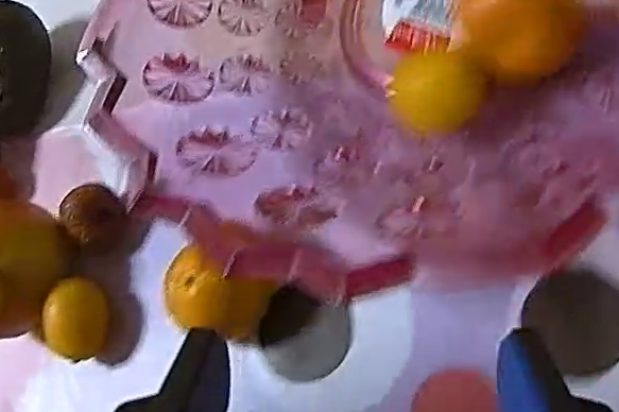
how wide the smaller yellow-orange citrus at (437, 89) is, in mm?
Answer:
34 mm.
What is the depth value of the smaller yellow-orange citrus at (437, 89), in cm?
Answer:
22 cm.
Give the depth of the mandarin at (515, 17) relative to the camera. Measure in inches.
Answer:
8 in.
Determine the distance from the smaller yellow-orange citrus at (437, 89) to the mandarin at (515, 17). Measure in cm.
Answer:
4 cm.
